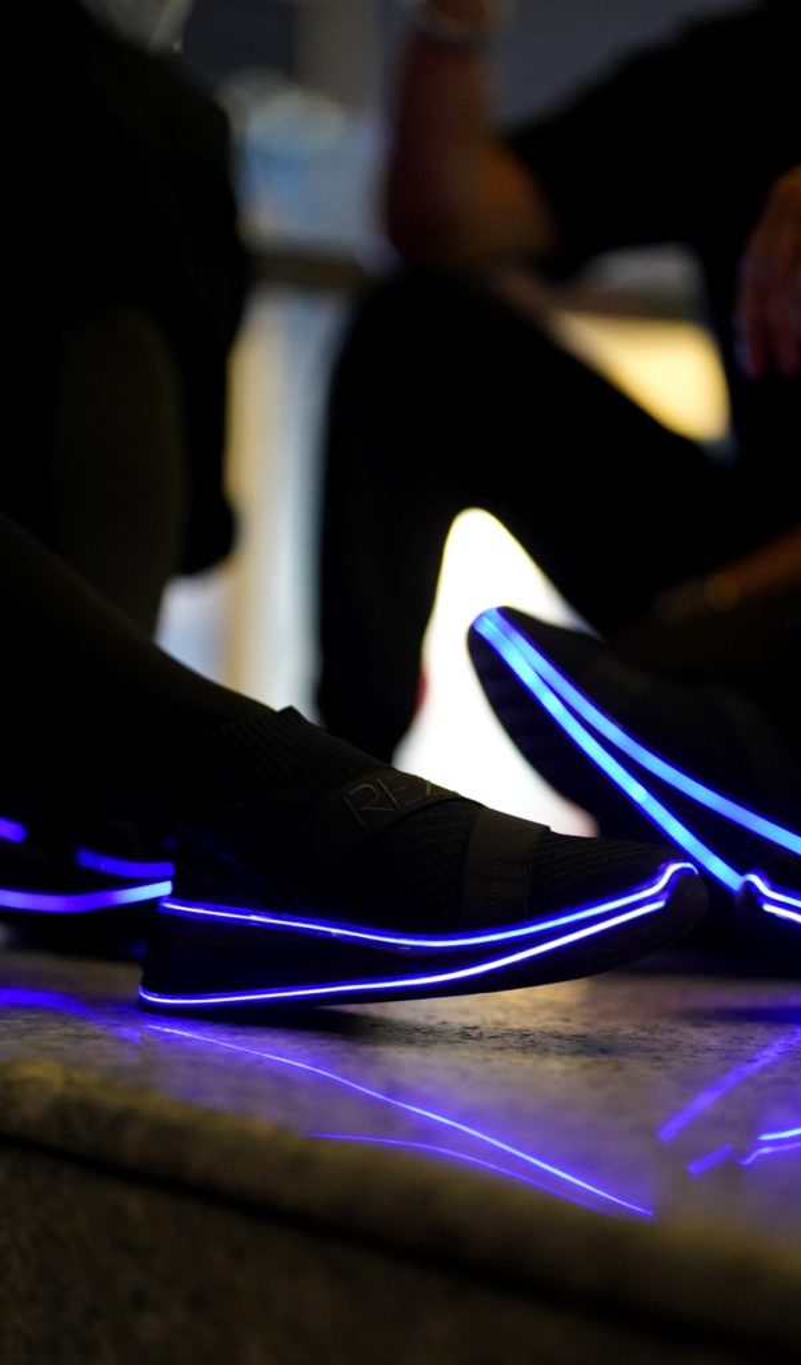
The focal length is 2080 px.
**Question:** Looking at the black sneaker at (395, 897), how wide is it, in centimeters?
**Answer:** Approximately 11.3 cm

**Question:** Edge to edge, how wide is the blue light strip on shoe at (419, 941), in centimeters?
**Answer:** Approximately 0.4 cm

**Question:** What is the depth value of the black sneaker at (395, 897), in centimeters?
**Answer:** Approximately 103.0 cm

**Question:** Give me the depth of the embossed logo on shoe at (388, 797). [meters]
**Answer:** Approximately 1.060 m

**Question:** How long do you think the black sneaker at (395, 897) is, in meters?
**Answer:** Approximately 0.271 m

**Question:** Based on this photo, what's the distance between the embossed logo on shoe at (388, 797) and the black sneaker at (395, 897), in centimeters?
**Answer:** Approximately 5.6 cm

